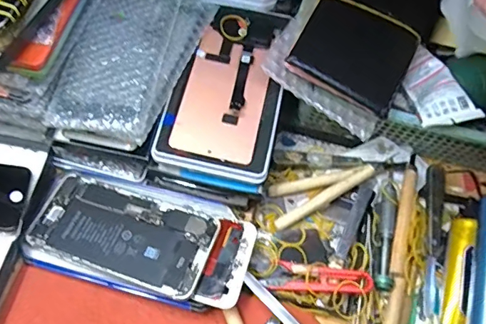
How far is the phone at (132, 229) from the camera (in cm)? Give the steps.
Opposite edges: (41, 213), (205, 260)
True size across the line of sight ≈ 14.6 cm
Apparent size = sqrt((205 - 41)^2 + (260 - 213)^2) = 171 px
Focal length ≈ 450 px
Depth = focal length * true size / apparent size = 450 * 14.6 / 171 = 38.4 cm
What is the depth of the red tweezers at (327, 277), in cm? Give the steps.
Opposite edges: (267, 285), (371, 290)
True size across the line of sight ≈ 8.6 cm
Apparent size = sqrt((371 - 267)^2 + (290 - 285)^2) = 104 px
Depth = focal length * true size / apparent size = 450 * 8.6 / 104 = 37.2 cm
